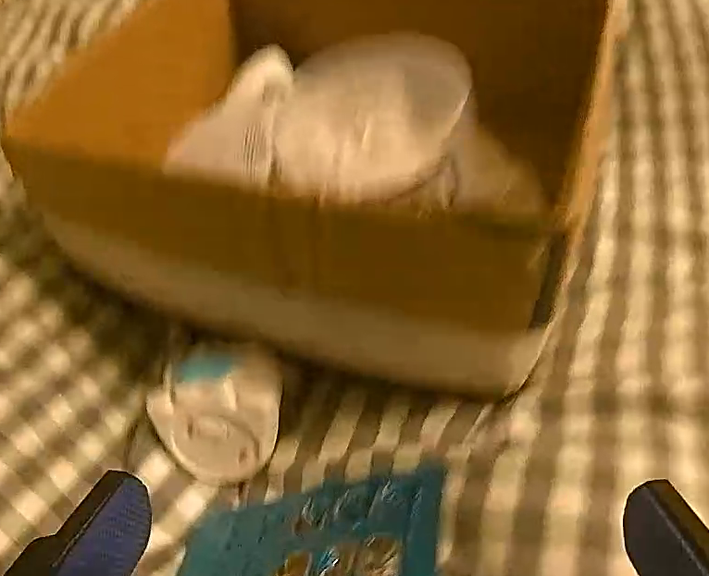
How far into the scene is the open cardboard box at pixel (297, 258), counting from the camera? Roughly is fine. Tell me briefly.
=> Around 165 millimetres.
Camera-wise, the spot at pixel (268, 468) or the flat teal card packet at pixel (306, 568), which is closer? Answer in a sentence.
=> The nearer one is the flat teal card packet at pixel (306, 568).
Tell me how far it is between the open cardboard box at pixel (297, 258) and the spot at pixel (87, 439). Roughly is fine. Answer in a sentence.
=> The distance is about 128 millimetres.
At what distance from the camera does the spot at pixel (87, 439) appear? Roughly is fine. Answer in a sentence.
=> The camera is 214 millimetres from the spot at pixel (87, 439).
is the spot at pixel (682, 276) further away than 90 millimetres from cam
Return a boolean.
=> True
How far off is the spot at pixel (9, 237) from whoever took this picture? Roughly is fine. Tell me briefly.
=> Around 253 millimetres.
Please tell me the depth of the spot at pixel (642, 108) as seen from the camera. Roughly is fine. Tell me briefly.
=> About 285 millimetres.
